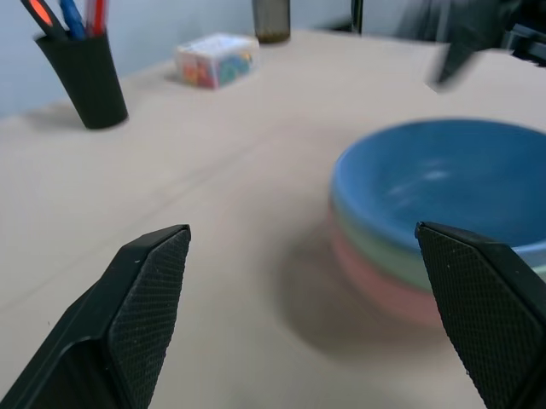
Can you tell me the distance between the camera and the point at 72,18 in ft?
1.501

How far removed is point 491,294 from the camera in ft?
0.222

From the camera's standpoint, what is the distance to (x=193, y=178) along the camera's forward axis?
0.381 meters

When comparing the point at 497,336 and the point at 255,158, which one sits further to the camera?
the point at 255,158

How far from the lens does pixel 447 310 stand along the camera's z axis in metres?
0.085

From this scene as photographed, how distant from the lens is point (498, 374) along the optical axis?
6.5 centimetres

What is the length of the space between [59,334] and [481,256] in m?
0.084

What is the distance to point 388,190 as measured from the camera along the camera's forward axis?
10.05 inches

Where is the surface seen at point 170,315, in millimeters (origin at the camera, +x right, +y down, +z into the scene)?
(-26, 27, 83)

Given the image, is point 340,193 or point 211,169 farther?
point 211,169

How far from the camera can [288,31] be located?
2.606 ft

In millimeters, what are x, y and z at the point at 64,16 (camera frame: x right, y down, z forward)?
(-293, -266, 461)

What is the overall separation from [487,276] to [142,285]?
0.071m

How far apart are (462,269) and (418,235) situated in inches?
1.02

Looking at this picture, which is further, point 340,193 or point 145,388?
point 340,193

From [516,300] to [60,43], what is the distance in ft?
1.794

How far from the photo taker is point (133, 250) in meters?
0.075

